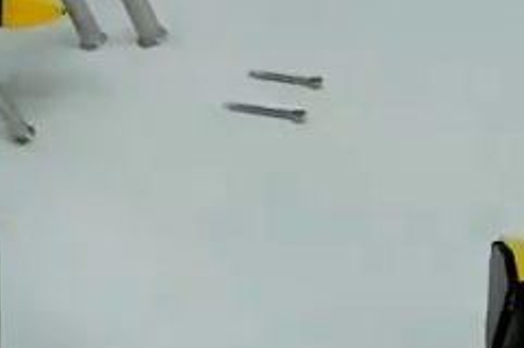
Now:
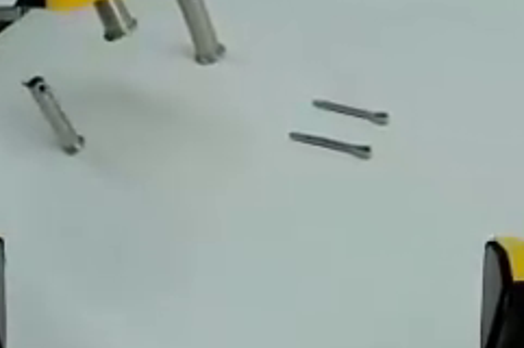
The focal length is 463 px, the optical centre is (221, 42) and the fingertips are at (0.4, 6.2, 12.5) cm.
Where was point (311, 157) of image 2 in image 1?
[248, 126]
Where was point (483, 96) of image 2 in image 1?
[420, 58]
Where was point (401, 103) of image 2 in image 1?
[336, 70]
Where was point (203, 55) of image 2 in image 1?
[145, 38]
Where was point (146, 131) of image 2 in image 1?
[93, 115]
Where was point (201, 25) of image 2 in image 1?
[140, 9]
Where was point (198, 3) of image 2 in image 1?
out of view
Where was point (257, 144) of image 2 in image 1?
[197, 119]
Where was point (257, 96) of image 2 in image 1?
[196, 73]
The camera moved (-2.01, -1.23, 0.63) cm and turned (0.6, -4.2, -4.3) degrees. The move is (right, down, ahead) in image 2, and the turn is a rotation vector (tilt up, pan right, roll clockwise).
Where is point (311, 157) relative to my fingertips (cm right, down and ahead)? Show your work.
In image 1: (248, 126)
Lens distortion: too large to triangulate
Estimated depth ≈ 25.4 cm
Right of the camera ≈ 5.2 cm
Down from the camera ≈ 6.5 cm
Offset = (right, down, depth) - fingertips = (5.2, 6.5, 25.4) - (0.4, 6.2, 12.5) = (4.8, 0.3, 12.9) cm
Would closing now pinch that exact spot? no
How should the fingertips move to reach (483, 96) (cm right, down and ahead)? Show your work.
In image 1: (420, 58)
Lens distortion: too large to triangulate
Estimated depth ≈ 24.6 cm
Right of the camera ≈ 15.8 cm
Down from the camera ≈ 3.3 cm
Offset = (right, down, depth) - fingertips = (15.8, 3.3, 24.6) - (0.4, 6.2, 12.5) = (15.4, -2.9, 12.1) cm
Would closing now pinch that exact spot? no
